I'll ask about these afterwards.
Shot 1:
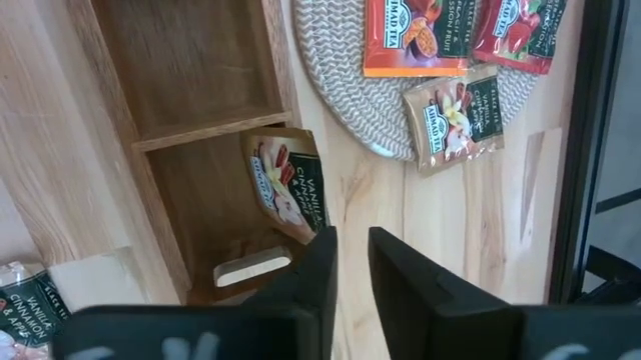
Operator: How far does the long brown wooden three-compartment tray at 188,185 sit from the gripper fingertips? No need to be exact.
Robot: 121 mm
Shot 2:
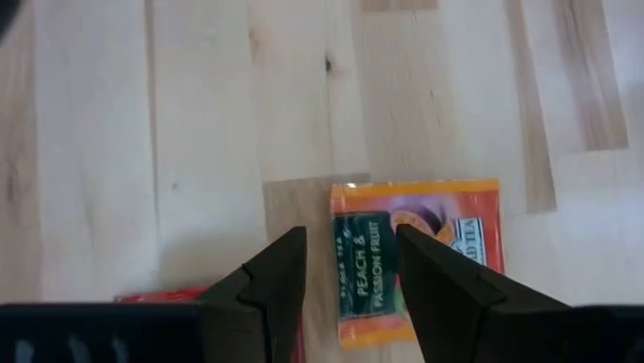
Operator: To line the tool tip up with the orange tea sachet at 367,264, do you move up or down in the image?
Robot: Down
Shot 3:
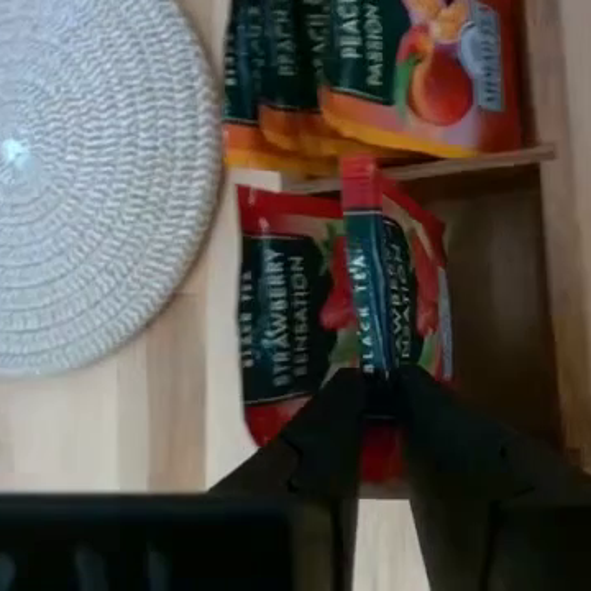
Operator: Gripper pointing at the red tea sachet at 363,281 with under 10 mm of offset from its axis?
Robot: No
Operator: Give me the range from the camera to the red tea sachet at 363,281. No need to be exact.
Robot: 102 mm
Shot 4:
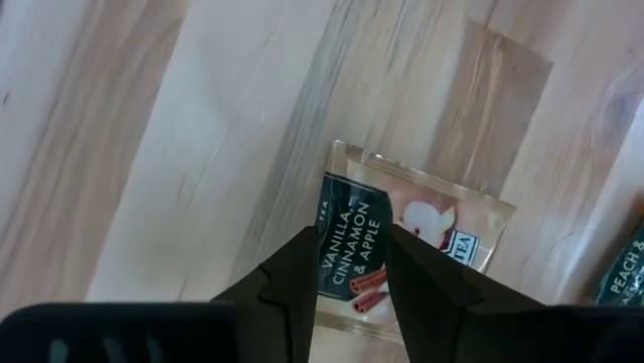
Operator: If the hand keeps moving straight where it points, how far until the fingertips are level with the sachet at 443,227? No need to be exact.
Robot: 16 mm
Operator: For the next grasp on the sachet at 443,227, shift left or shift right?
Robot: Right
